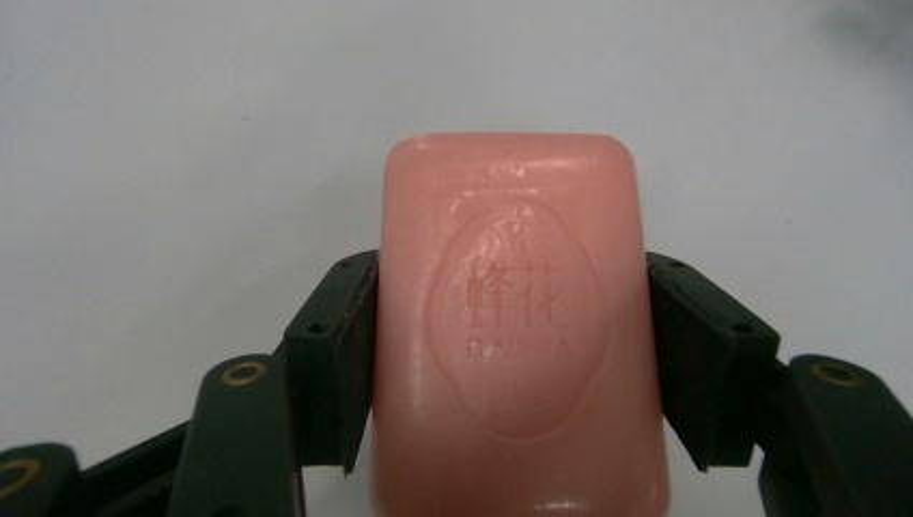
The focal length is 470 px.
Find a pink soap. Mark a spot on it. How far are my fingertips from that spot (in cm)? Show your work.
Where the fingertips would meet: pixel (496, 289), depth ~ 11.4 cm
Pink soap: pixel (517, 414), depth ~ 7.7 cm
Ahead = object depth - fingertip depth = 7.7 - 11.4 = -3.7 cm
Right of the fingertips ~ 0.0 cm
Down from the fingertips ~ 1.8 cm
Straight-line distance = sqrt(ahead**2 + right**2 + down**2) = sqrt((-3.7)**2 + 0.0**2 + 1.8**2) = 4.1 cm
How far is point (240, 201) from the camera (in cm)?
13.9
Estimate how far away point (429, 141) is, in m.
0.089
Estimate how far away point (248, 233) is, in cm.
13.6
